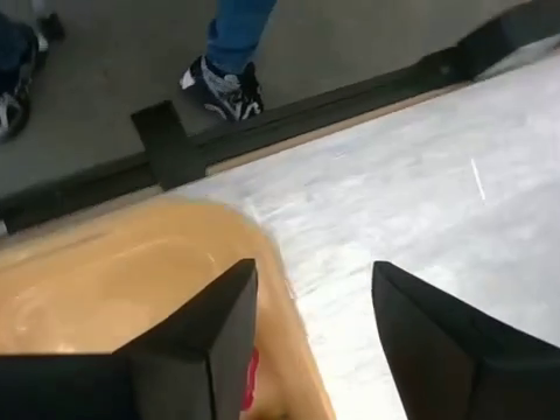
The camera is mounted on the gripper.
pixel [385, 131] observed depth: 236 mm
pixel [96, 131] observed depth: 754 mm
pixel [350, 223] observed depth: 229 mm
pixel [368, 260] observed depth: 232 mm
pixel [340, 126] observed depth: 229 mm
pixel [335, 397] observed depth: 226 mm
